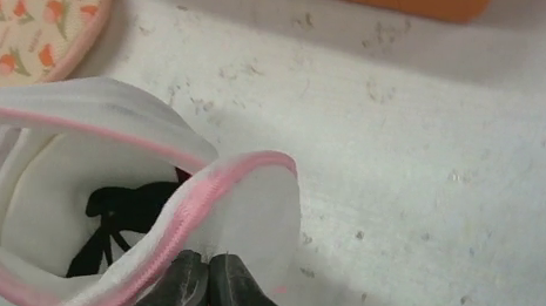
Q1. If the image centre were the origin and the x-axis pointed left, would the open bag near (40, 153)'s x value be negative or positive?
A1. Positive.

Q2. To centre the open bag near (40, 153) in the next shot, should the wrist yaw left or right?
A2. Left.

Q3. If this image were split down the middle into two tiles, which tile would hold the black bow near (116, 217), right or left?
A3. Left.

